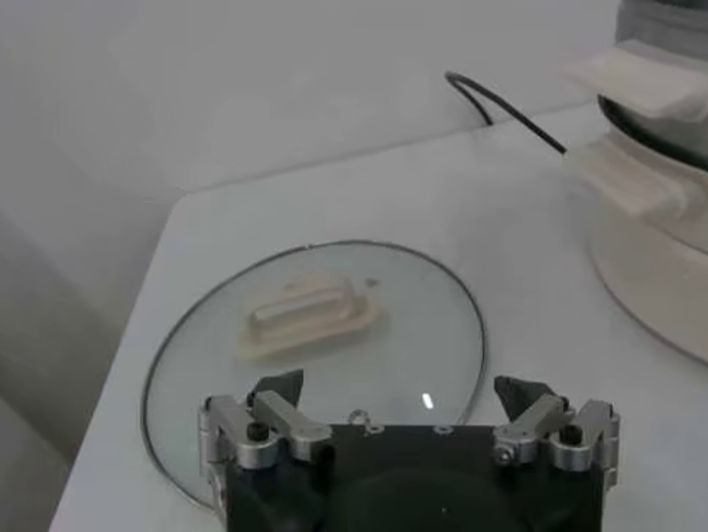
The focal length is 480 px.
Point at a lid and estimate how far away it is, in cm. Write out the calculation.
Location: (351, 311)
Opposite edges: (141, 411), (474, 304)
Size in the image = sqrt((474 - 141)^2 + (411 - 304)^2) = 350 px
Actual size ≈ 28.3 cm
Depth = focal length * actual size / size in the image = 480 * 28.3 / 350 = 38.8 cm
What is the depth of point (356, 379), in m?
0.361
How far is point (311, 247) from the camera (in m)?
0.497
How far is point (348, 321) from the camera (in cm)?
36.7
